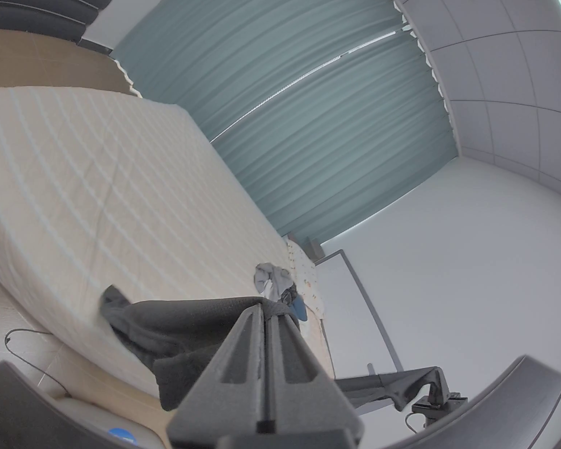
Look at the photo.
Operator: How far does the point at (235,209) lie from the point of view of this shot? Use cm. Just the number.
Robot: 115.0
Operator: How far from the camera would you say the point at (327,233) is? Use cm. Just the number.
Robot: 225.7
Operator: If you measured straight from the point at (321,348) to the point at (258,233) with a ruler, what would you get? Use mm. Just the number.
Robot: 958
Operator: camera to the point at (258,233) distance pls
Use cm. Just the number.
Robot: 130.5
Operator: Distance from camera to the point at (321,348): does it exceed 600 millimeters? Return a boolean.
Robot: true
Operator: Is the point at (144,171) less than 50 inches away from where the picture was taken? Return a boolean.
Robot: true
